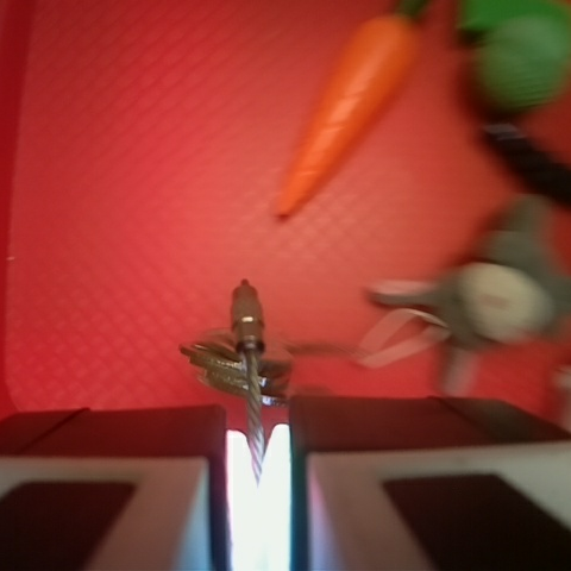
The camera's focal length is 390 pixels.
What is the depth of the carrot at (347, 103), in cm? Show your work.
Physical span ≈ 2.8 cm
Endpoints: (325, 90), (373, 119)
Span in the image = sqrt((373 - 325)^2 + (119 - 90)^2) = 56 px
Depth = focal length * physical span / span in the image = 390 * 2.8 / 56 = 19.5 cm
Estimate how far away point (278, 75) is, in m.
0.204
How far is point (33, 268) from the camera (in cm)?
21.0
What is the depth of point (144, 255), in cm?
20.7
